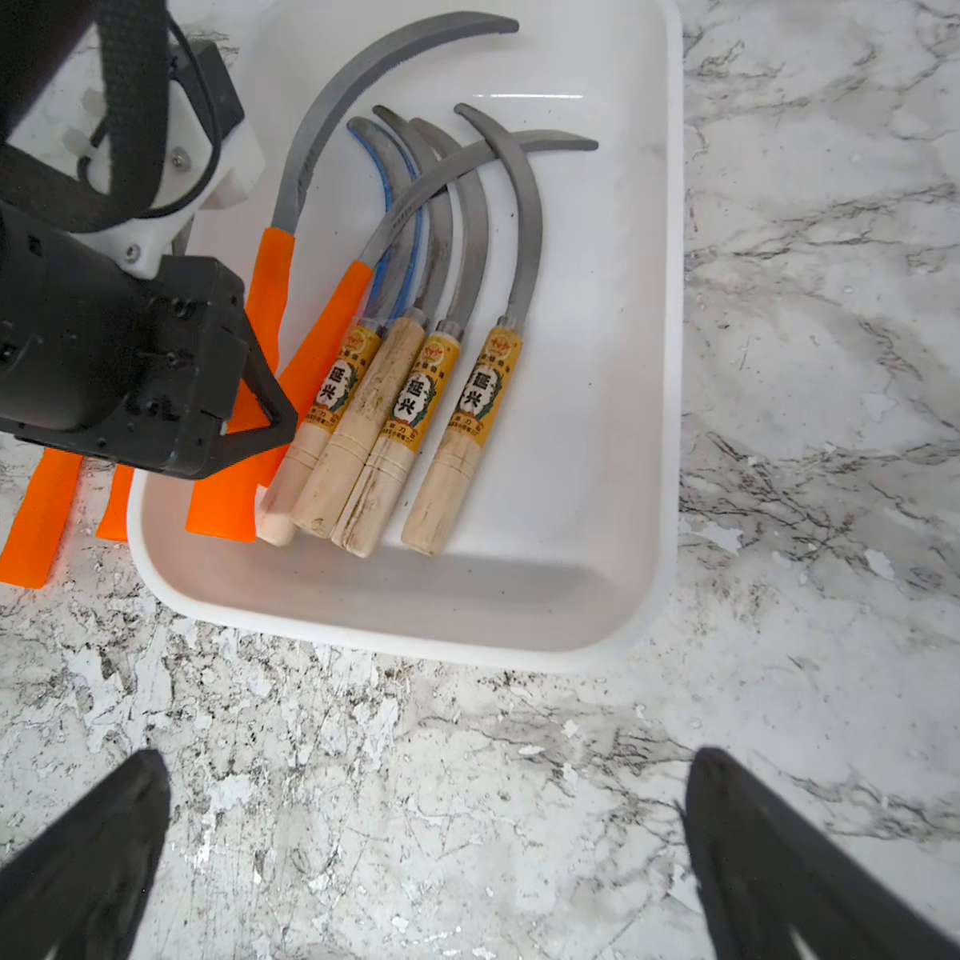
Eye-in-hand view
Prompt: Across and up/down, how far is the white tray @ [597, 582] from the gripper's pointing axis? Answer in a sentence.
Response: The gripper should go 9.3 cm right and 8.1 cm down.

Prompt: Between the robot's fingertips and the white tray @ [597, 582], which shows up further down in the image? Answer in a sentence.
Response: In the image, the robot's fingertips appear further down.

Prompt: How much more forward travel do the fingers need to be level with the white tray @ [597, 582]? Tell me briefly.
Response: About 16.4 cm, forward only.

